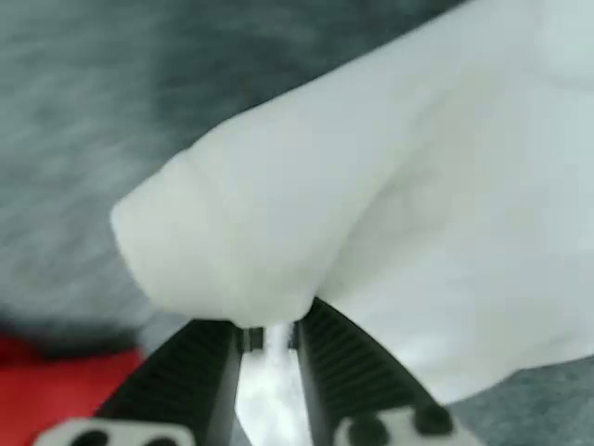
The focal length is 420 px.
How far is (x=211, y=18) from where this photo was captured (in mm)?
97

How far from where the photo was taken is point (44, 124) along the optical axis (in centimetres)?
10.6

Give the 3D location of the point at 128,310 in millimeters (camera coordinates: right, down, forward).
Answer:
(-56, 29, 140)

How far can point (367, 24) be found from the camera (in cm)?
10.1

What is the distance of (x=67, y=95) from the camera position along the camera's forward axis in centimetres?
10.3

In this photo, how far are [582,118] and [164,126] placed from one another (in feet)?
0.372

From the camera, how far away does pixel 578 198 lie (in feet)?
0.415

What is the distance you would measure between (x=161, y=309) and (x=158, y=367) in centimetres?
5.3

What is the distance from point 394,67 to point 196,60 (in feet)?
0.157

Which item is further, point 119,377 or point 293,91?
point 119,377

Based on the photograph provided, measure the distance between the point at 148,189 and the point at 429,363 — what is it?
11.4 centimetres

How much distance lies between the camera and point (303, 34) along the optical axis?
0.101 meters

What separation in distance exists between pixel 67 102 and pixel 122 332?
0.078m

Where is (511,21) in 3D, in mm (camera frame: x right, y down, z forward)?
(52, -48, 101)

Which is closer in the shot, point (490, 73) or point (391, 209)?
point (490, 73)

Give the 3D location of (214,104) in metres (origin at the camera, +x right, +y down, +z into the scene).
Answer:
(-0.021, -0.031, 0.108)

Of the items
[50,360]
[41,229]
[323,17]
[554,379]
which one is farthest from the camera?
[554,379]

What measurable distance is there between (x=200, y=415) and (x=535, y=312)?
12.1 cm

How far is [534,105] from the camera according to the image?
109 mm

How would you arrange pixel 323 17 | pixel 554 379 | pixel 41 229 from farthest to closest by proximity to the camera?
pixel 554 379 → pixel 41 229 → pixel 323 17

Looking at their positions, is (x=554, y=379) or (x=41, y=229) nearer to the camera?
(x=41, y=229)

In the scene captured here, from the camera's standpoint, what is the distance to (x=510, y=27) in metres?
0.101

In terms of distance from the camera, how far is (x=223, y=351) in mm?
101
